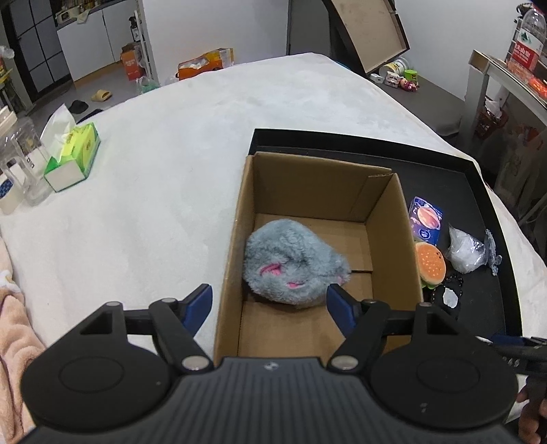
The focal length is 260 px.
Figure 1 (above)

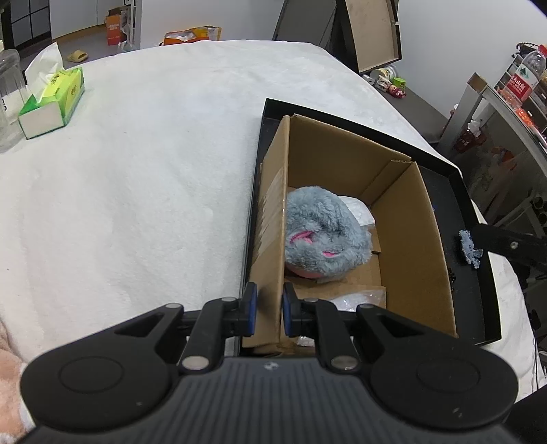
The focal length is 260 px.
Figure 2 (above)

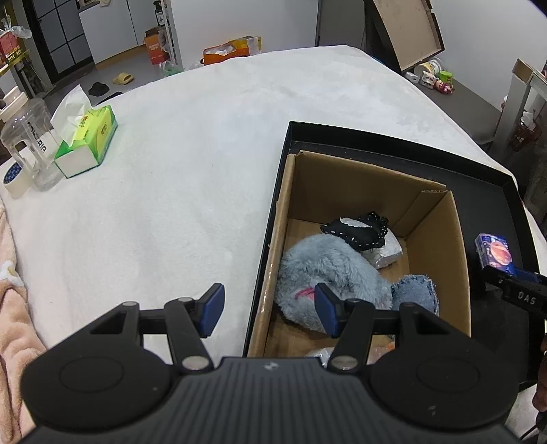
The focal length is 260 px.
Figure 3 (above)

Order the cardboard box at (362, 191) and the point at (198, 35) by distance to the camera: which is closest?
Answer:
the cardboard box at (362, 191)
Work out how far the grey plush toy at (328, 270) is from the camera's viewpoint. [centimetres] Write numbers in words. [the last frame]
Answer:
eighteen centimetres
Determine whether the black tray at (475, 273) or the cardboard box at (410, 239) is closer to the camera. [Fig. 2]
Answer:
the cardboard box
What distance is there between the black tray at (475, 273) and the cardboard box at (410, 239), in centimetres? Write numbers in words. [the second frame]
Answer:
twenty-five centimetres
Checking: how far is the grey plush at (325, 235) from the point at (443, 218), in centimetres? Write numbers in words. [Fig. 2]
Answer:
thirty centimetres
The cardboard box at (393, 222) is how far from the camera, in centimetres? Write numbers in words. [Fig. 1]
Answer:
twenty-three centimetres
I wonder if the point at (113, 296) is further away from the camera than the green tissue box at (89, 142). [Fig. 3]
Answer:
no
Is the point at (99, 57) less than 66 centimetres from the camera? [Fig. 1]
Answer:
no
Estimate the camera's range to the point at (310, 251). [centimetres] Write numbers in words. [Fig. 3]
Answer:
eighteen centimetres
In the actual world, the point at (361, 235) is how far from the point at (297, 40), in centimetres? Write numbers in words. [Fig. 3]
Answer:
one hundred sixty-eight centimetres
